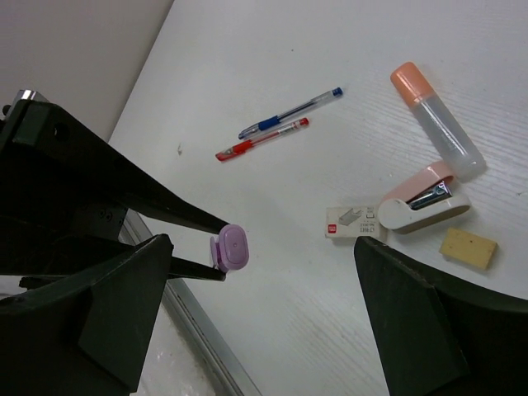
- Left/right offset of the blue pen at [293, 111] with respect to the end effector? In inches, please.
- 1.4 in to the right, roughly.
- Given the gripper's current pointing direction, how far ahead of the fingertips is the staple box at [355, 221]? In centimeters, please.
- Something like 9.5 cm.
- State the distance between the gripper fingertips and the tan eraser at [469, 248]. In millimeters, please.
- It measures 177 mm.
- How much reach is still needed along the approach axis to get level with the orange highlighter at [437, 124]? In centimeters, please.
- Something like 14.1 cm.
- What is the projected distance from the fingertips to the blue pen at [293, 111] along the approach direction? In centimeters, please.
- Something like 24.9 cm.
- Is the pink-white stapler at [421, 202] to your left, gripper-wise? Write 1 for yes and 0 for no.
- 0
